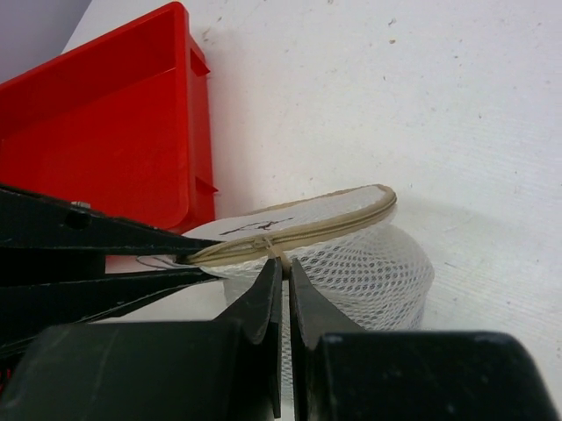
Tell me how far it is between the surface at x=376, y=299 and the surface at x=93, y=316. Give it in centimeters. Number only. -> 13.9
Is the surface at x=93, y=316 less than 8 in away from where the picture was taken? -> Yes.
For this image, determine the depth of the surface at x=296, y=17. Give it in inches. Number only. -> 17.4
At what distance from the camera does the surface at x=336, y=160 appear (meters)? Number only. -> 0.369
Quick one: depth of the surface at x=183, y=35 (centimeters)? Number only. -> 38.9
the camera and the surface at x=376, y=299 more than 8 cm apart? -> Yes.
